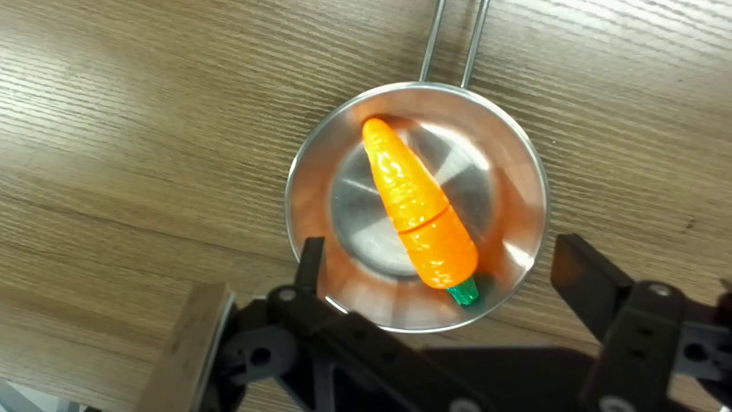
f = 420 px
### How far is the pan at (x=309, y=194) from where the picture was taken? I need it in cm.
23.3cm

### Width of the carrot at (x=410, y=200) please. I need it in cm.
3.2cm

### How long is it, the carrot at (x=410, y=200)? I need it in cm.
11.5cm

### What's the depth to the carrot at (x=410, y=200)? I need it in cm.
21.3cm

